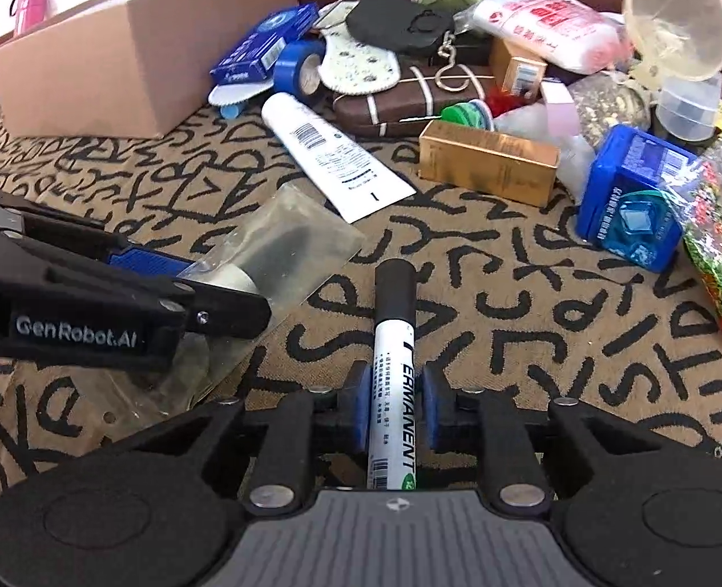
(1) Compute the norm of the vector from the spot at pixel <291, 270> to the spot at pixel <206, 229>.
Options: 6.4 cm | 11.8 cm
Solution: 6.4 cm
(2) Compute the norm of the vector from the spot at pixel <580, 516> to the spot at pixel <519, 453>.
Solution: 2.0 cm
(3) Compute the norm of the vector from the spot at pixel <457, 240> to the spot at pixel <91, 64>.
Options: 55.9 cm | 97.9 cm | 31.9 cm | 171.5 cm
Solution: 31.9 cm
(4) Say whether the spot at pixel <91, 64> sits closer to the lens than the spot at pixel <457, 240> does.
Options: Yes | No
Solution: No
(5) Estimate the camera's range to the spot at pixel <206, 229>.
Options: 48.3 cm | 23.2 cm | 100.4 cm | 209.0 cm
Solution: 23.2 cm
